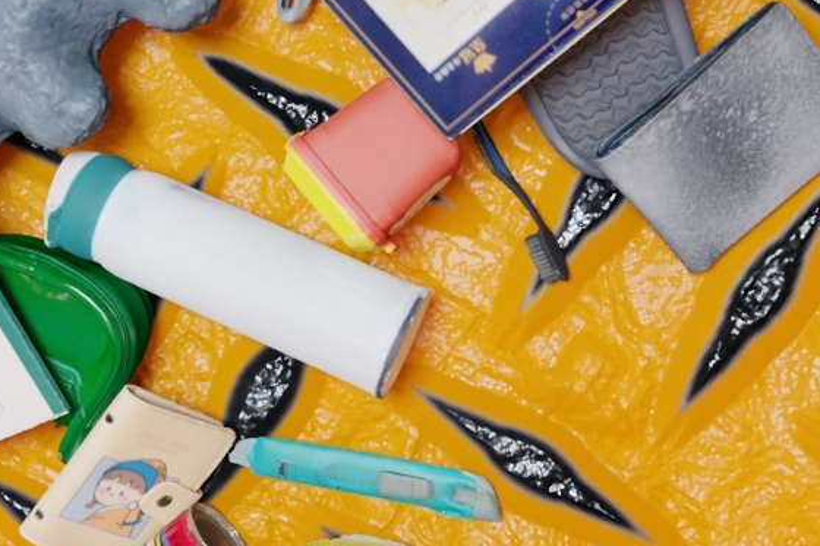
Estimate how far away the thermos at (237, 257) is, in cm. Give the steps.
Opposite edges: (50, 184), (410, 347)
Real size parallel to the image plane ≈ 22.5 cm
Apparent size = √((410 − 50)² + (347 − 184)²) = 395 px
Focal length ≈ 1340 px
Distance = focal length × real size ÷ apparent size = 1340 × 22.5 ÷ 395 = 76.3 cm
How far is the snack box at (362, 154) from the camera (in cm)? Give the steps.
Opposite edges: (421, 111), (321, 215)
Real size parallel to the image plane ≈ 7.8 cm
Apparent size = √((421 − 321)² + (215 − 111)²) = 144 px
Distance = focal length × real size ÷ apparent size = 1340 × 7.8 ÷ 144 = 72.6 cm
